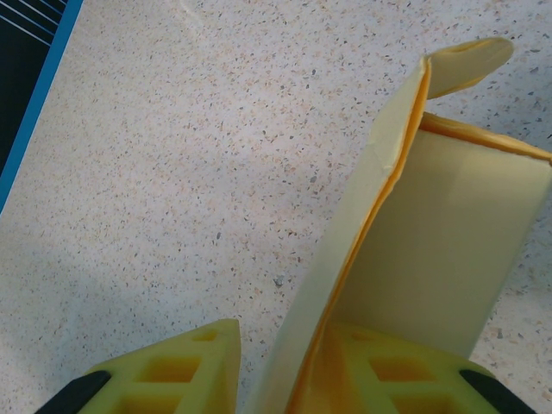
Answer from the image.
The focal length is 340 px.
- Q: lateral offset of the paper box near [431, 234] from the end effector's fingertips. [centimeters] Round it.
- right 4 centimeters
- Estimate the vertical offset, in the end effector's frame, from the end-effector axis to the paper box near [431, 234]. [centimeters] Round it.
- up 3 centimeters
